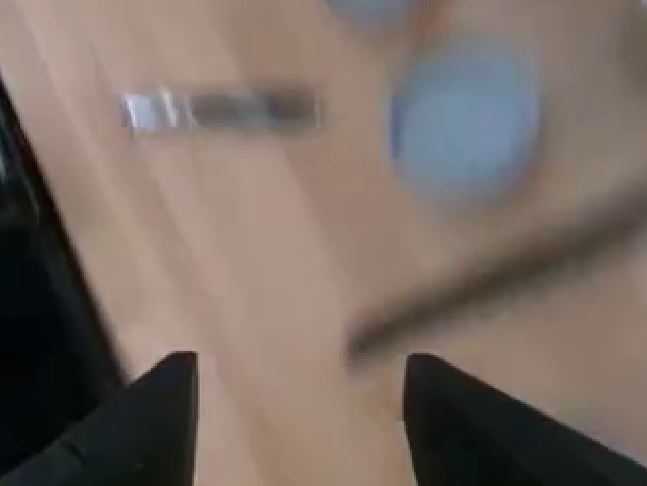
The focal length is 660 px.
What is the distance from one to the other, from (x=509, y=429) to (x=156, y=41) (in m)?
0.463

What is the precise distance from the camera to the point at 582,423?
37.4 centimetres

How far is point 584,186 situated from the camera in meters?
0.338

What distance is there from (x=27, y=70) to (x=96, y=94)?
82 millimetres

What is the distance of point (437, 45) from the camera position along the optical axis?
36.1 cm

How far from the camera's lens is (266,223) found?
44.7 centimetres

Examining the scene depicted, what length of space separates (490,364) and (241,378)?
6.54 inches

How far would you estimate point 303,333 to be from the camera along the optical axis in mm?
437

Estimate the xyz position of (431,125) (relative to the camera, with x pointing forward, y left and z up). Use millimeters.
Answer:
(333, -51, 57)

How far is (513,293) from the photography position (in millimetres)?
381

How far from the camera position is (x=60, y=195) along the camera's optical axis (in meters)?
0.522

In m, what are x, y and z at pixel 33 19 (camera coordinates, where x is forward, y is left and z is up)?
(0.534, 0.241, 0.186)

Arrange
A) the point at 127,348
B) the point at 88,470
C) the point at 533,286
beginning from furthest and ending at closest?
the point at 127,348 > the point at 533,286 > the point at 88,470

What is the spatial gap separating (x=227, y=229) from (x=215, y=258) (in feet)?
0.073

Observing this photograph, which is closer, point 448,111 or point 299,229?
point 448,111

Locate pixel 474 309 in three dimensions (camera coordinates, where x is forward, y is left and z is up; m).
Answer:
(0.394, -0.085, -0.038)

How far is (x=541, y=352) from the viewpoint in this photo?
1.250 feet

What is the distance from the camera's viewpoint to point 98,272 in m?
0.506

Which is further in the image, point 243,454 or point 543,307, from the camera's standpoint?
point 243,454

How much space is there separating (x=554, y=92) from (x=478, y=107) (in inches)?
1.75

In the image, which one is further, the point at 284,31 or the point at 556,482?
the point at 284,31

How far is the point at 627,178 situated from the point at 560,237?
0.042 metres

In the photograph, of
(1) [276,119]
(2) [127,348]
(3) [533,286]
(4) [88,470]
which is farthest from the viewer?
(2) [127,348]
